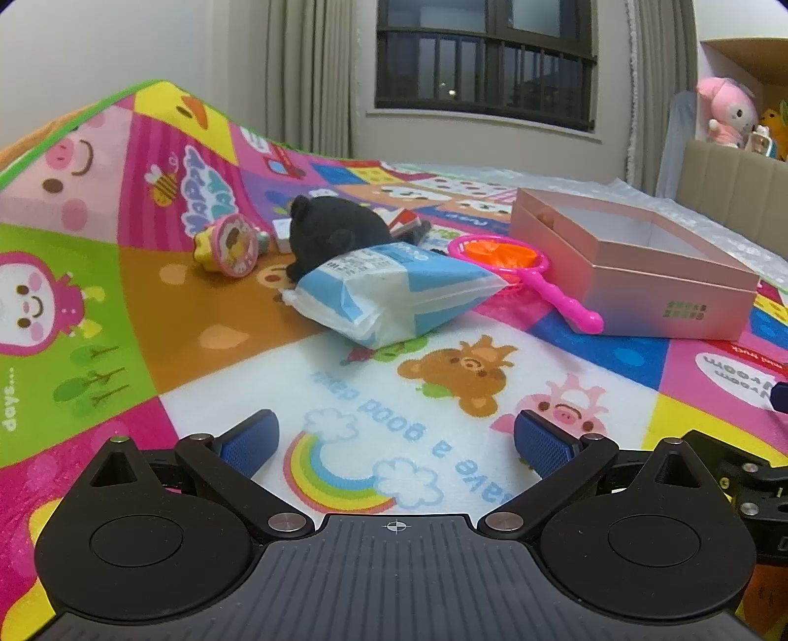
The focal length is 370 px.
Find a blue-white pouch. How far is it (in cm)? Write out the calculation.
Pixel: (384, 295)
Endpoints: (307, 317), (479, 267)
Span in the image = √((479 - 307)² + (317 - 267)²) = 179 px
Actual span ≈ 10.6 cm
Distance = focal length · actual span / span in the image = 370 · 10.6 / 179 = 21.9 cm
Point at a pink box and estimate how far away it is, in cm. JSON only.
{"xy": [633, 266], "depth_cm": 20.3}
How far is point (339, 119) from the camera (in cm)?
179.6
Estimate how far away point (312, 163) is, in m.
0.666
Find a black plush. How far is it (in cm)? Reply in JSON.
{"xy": [329, 228], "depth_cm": 25.1}
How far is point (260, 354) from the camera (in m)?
0.201
